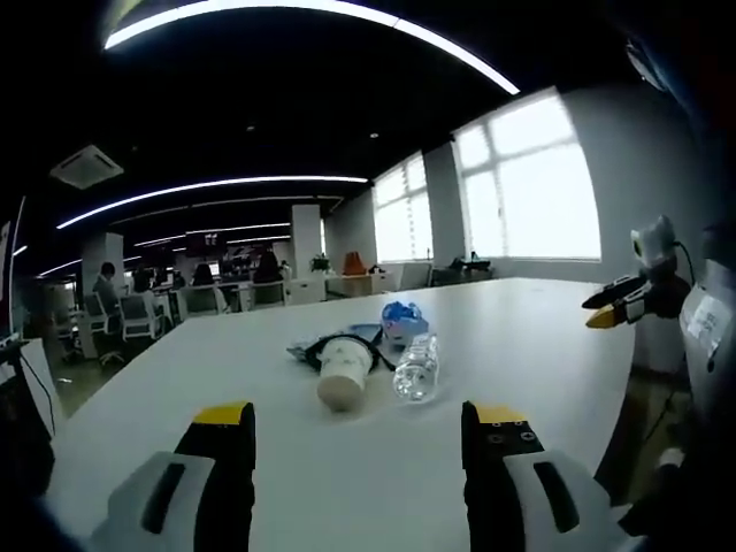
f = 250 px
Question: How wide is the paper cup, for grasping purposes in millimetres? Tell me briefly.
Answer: It measures about 54 mm.

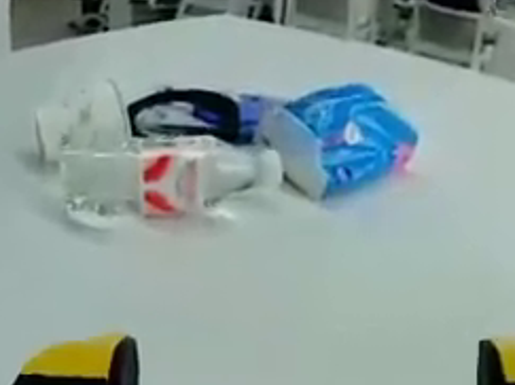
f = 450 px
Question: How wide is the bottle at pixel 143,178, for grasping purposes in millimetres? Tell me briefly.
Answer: It measures about 60 mm.

